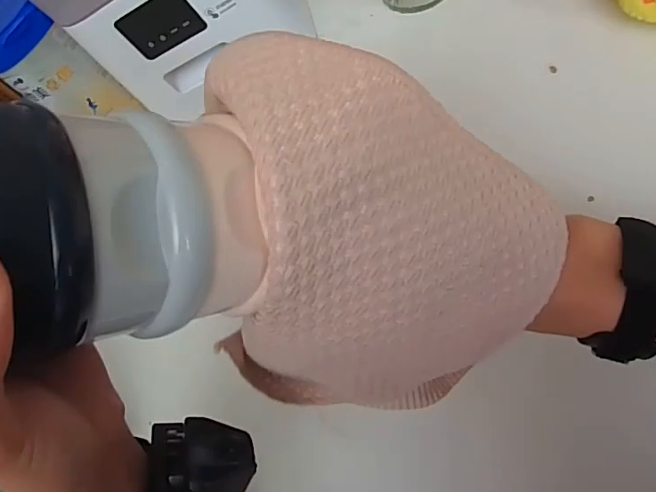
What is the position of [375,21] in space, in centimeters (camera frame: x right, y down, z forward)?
(4.2, -19.9, 46.1)

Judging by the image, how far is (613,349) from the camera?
23.0 centimetres

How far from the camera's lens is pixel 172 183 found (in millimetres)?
152

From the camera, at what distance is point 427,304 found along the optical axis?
0.20 meters

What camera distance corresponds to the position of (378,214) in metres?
0.19

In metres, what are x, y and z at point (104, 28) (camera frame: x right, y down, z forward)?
(-0.179, -0.162, 0.382)

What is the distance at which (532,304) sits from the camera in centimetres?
21.6

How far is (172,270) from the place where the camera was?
0.502ft

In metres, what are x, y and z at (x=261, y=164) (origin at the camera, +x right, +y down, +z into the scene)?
(-0.021, -0.026, 0.174)

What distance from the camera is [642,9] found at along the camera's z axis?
315mm

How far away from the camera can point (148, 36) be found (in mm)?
395

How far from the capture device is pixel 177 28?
0.40m
